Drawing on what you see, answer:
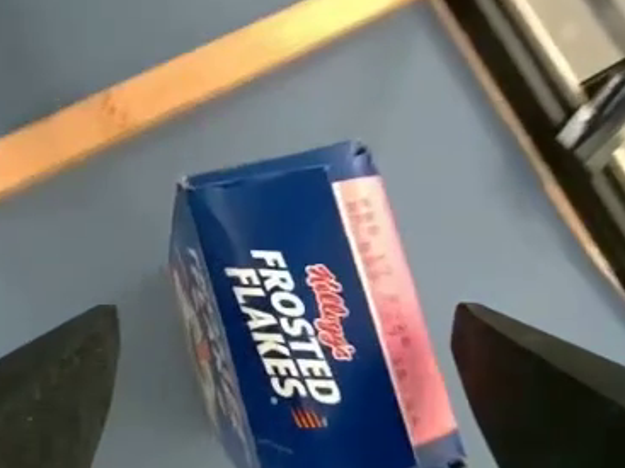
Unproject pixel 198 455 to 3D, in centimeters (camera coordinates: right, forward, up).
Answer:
(-4.6, 21.4, -8.8)

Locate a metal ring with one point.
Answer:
(608, 91)

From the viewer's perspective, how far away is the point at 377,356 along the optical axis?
10.2 cm

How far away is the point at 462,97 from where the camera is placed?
0.922ft

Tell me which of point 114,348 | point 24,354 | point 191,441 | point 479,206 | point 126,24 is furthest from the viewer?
point 479,206

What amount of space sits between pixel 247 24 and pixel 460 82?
10.8 centimetres

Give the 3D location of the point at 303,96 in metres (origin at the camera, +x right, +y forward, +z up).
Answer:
(-0.005, 0.258, 0.064)

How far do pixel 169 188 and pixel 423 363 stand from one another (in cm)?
15.8

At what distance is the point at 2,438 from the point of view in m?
0.058

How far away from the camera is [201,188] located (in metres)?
0.100

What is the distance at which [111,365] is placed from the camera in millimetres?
94

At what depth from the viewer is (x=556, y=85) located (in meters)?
0.277

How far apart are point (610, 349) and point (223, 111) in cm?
21.2

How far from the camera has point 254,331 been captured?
0.321ft

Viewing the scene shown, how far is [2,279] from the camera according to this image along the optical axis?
8.11 inches

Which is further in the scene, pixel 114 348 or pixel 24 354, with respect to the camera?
pixel 114 348

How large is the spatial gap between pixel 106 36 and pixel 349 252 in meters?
0.189

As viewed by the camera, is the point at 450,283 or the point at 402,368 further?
the point at 450,283
